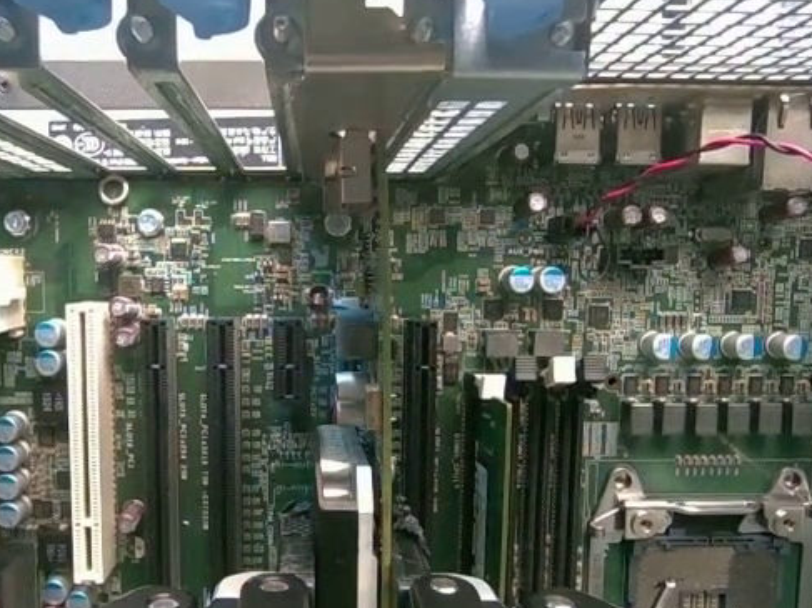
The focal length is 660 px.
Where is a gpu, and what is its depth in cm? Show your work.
Position in the image: (345, 557)
Endpoints: (315, 569), (377, 569)
Span in the image = 377 - 315 = 62 px
Actual span ~ 1.2 cm
Distance = focal length * actual span / span in the image = 660 * 1.2 / 62 = 12.8 cm
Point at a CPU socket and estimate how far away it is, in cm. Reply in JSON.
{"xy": [691, 565], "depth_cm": 21.3}
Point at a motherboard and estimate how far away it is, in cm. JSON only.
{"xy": [232, 257], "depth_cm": 20.6}
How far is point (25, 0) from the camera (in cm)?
8.5
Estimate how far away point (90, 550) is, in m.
0.201
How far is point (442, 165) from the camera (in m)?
0.180
